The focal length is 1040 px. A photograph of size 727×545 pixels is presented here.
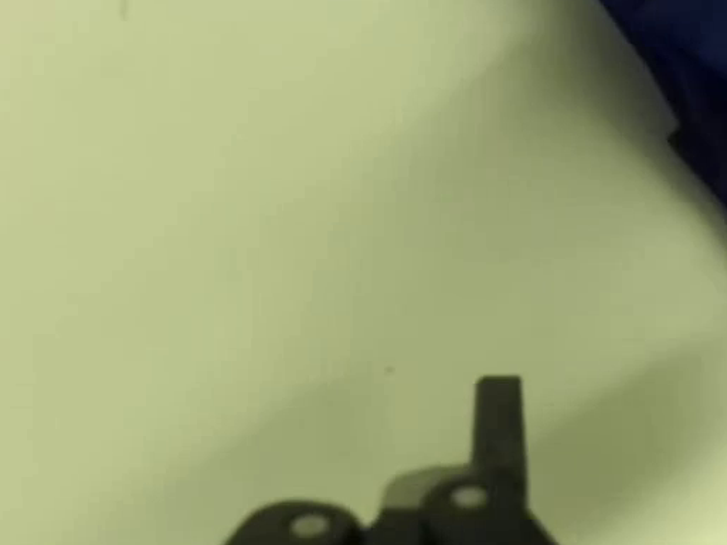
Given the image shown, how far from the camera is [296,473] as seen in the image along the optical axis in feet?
0.71

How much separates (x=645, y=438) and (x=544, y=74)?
7.6 centimetres

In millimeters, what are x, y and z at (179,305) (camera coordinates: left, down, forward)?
(37, 7, 218)

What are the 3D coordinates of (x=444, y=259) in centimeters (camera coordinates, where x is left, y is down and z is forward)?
(-1.7, -0.3, 21.0)

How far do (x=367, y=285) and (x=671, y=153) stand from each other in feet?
0.22

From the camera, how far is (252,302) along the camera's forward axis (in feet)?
0.71

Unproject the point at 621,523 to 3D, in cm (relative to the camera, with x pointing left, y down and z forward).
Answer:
(-5.3, 5.1, 20.6)

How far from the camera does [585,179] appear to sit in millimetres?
204

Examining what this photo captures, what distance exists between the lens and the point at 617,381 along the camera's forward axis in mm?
205

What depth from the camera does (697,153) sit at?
18.9 cm

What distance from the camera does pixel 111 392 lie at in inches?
8.71

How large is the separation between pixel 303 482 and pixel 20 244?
0.07 metres

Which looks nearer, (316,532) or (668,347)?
(316,532)

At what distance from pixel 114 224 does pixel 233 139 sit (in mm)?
30

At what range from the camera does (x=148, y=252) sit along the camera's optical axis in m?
0.22

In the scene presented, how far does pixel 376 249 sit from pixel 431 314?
0.057 feet

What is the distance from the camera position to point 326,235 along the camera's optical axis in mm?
213

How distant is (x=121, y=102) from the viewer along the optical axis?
218 mm

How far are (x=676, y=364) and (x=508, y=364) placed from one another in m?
0.03
